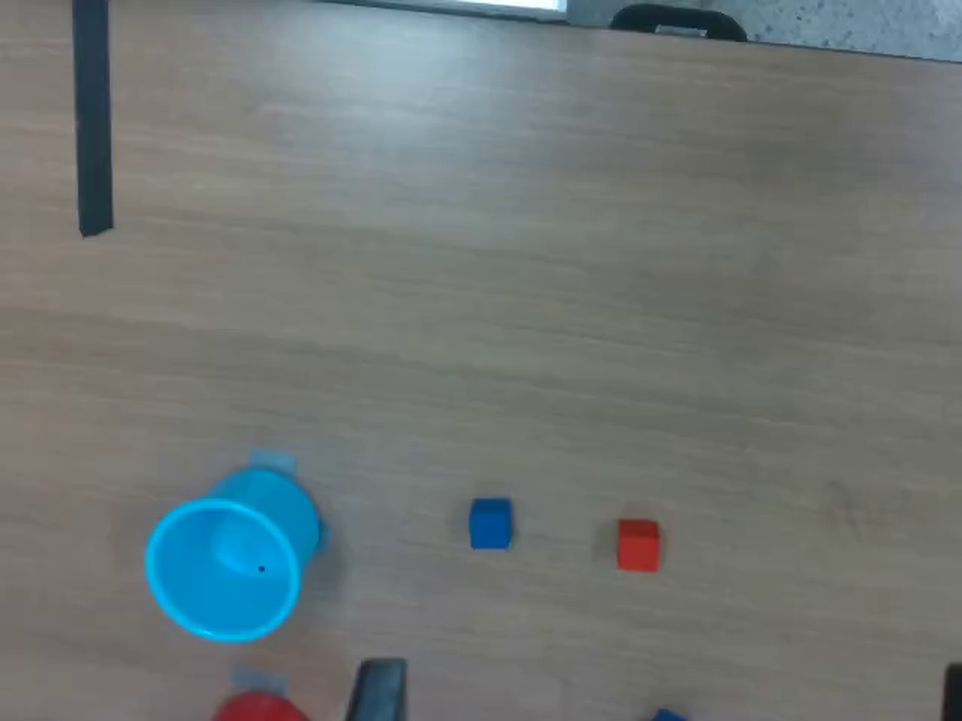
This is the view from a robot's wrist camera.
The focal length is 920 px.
1. Not the length, the width: how wide is the blue cube at pixel <492, 524>?
a) 2.8 centimeters
b) 1.6 centimeters
a
2. What depth does the camera see the blue bin at pixel <229, 555> at?
a) 101.7 centimeters
b) 65.2 centimeters
c) 41.8 centimeters
d) 158.7 centimeters
b
